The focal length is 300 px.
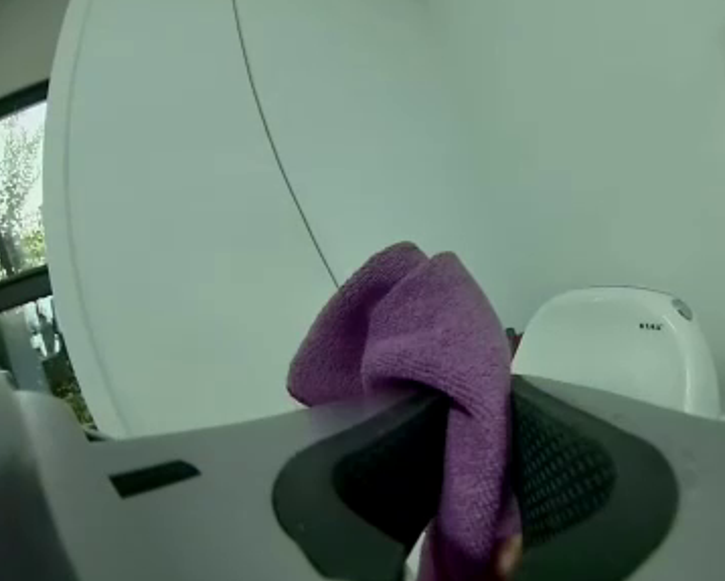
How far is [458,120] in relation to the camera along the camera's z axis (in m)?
1.12

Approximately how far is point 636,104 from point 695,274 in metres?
0.47

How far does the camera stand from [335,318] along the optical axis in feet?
0.41

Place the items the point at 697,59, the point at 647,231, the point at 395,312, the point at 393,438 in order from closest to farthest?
the point at 393,438 → the point at 395,312 → the point at 697,59 → the point at 647,231

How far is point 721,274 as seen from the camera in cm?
39.1

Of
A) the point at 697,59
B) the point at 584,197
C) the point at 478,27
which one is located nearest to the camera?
the point at 697,59

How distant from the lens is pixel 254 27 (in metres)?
0.93

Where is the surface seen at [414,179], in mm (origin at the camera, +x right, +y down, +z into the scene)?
(177, -413, 1091)

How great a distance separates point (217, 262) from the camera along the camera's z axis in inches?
38.25

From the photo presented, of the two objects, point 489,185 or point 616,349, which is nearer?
point 616,349

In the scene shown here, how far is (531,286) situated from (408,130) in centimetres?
79.2

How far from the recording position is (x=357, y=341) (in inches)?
4.95

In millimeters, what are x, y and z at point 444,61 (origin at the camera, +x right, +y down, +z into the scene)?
(295, -1001, 1078)

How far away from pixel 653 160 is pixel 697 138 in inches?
5.07

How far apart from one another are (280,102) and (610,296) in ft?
3.77

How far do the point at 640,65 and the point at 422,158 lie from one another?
824 mm

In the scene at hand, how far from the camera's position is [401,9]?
1.04m

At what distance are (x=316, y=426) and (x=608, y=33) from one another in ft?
3.14

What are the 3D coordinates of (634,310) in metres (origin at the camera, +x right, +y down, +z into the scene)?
(0.473, 0.064, 0.411)

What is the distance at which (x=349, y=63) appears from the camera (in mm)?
1015

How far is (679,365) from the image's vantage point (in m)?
0.32

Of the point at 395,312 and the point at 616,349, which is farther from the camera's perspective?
the point at 616,349
